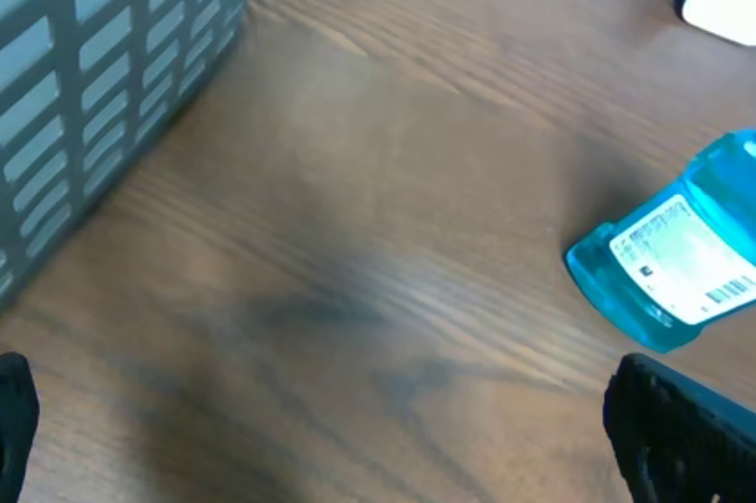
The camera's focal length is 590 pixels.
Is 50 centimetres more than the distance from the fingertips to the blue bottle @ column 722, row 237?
yes
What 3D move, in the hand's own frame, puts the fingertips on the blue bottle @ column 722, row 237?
right: 18.4 centimetres, down: 6.8 centimetres and forward: 15.7 centimetres
